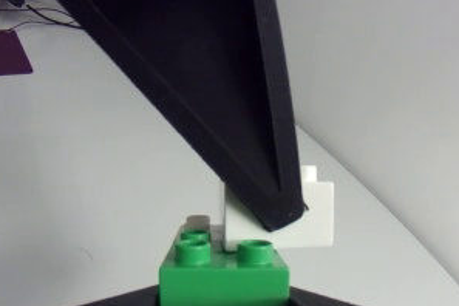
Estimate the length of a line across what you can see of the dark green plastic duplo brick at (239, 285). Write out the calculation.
Real span: about 3.1 cm
Edge pixels: (159, 285), (288, 285)
Span in pixels = 288 - 159 = 129 px
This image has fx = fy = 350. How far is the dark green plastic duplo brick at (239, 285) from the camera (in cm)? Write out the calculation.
Distance from the camera = focal length * real span / span in pixels = 350 * 3.1 / 129 = 8.4 cm
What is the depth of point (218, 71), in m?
0.07
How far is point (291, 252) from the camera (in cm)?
43.2
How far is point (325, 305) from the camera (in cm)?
7.5
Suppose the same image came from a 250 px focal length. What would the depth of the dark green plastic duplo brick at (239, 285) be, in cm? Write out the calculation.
Distance from the camera = focal length * real span / span in pixels = 250 * 3.1 / 129 = 6.0 cm
